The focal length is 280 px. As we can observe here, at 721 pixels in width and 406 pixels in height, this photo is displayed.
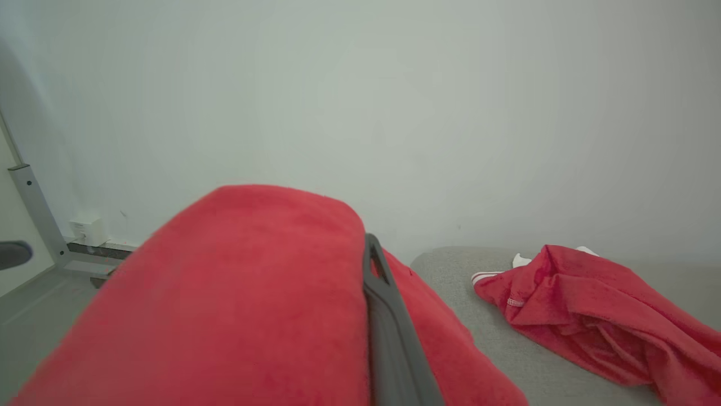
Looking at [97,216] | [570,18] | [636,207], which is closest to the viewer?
[570,18]

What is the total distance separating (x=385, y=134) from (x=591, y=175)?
19.37 inches

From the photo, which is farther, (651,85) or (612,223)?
(612,223)

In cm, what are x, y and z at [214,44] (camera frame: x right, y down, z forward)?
(-33.0, -40.9, 60.7)

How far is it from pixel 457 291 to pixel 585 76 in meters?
0.538

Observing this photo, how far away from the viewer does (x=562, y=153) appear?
24.11 inches

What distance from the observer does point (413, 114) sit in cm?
62.0

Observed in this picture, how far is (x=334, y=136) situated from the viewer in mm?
667

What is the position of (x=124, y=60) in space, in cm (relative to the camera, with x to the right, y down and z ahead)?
(-58.0, -40.7, 64.3)

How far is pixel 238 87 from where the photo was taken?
0.643 metres

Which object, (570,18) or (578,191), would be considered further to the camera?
(578,191)

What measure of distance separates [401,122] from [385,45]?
0.158 m

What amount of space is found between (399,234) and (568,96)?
490 mm

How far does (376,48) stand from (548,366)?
61.8cm

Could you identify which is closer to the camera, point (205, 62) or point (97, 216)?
point (205, 62)

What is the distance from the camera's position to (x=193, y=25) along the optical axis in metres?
0.593

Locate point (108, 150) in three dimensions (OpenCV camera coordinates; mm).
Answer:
(-728, -215, 765)

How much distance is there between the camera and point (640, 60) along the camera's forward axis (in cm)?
50.9

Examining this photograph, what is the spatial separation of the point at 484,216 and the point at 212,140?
73.4 centimetres

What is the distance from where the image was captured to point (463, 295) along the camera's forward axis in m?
0.377

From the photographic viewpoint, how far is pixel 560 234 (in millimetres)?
703

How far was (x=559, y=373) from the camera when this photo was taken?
0.260 m

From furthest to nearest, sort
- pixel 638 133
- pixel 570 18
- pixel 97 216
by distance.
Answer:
pixel 97 216
pixel 638 133
pixel 570 18
